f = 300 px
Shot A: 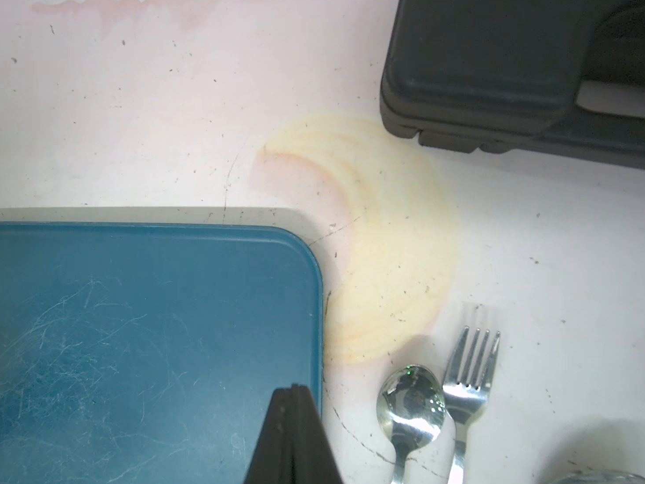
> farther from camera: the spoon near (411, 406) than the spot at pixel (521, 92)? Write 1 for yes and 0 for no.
1
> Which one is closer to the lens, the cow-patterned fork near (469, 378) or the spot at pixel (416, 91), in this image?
The spot at pixel (416, 91)
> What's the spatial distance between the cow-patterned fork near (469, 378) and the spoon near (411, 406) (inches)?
1.5in
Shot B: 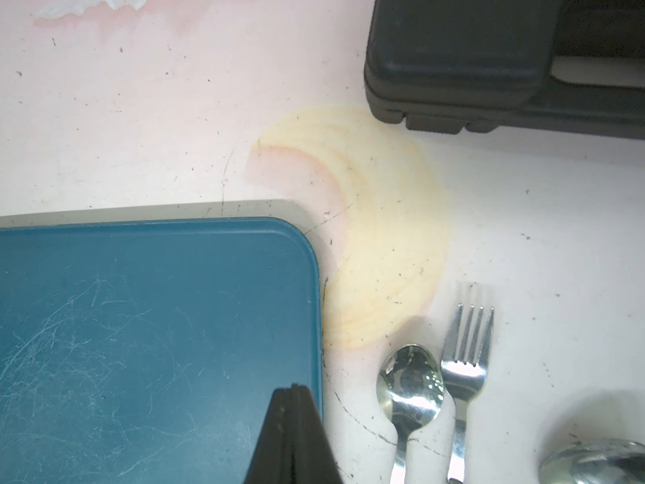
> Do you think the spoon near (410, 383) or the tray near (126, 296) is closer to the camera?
The spoon
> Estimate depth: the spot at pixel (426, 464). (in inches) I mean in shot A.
7.3in
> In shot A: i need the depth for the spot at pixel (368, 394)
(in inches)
7.5in
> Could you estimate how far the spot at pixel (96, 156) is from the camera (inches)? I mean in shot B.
9.0in
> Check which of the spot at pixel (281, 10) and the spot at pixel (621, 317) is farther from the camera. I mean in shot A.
The spot at pixel (281, 10)
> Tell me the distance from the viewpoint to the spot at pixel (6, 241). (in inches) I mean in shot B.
9.5in
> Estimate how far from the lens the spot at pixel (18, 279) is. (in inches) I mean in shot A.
8.9in
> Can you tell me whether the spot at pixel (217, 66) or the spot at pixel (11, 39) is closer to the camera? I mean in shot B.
The spot at pixel (217, 66)
